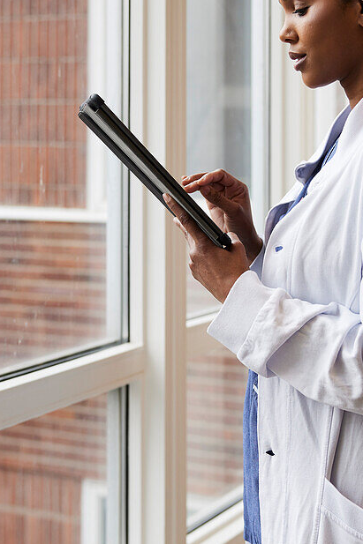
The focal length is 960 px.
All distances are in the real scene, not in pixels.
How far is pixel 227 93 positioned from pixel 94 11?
714 mm

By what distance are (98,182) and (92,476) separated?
66cm

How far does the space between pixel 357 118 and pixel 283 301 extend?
0.96 feet

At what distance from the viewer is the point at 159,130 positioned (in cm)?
217

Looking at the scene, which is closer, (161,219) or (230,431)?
(161,219)

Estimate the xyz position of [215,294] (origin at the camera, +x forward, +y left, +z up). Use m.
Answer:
(1.38, -0.05, -0.03)

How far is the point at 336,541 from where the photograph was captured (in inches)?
50.4

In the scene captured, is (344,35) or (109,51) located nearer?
(344,35)

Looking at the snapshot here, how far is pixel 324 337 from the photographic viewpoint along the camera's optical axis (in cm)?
124

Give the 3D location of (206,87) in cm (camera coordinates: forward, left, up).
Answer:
(266, -7, 51)

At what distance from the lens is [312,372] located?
1242 mm

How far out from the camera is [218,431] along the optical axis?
2.74 meters

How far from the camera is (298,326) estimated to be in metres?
1.25

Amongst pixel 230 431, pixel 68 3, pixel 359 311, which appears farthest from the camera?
pixel 230 431

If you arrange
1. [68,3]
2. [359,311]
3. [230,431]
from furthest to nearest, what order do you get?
[230,431] > [68,3] > [359,311]

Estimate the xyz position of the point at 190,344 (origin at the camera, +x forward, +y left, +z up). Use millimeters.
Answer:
(2510, -23, -190)

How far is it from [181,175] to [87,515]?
2.63 feet

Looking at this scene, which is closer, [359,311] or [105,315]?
[359,311]

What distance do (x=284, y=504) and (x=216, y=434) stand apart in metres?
1.39

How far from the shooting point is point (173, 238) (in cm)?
220

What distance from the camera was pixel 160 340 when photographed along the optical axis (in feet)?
7.25

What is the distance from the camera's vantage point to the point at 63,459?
2.05 metres

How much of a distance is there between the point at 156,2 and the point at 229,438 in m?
1.26
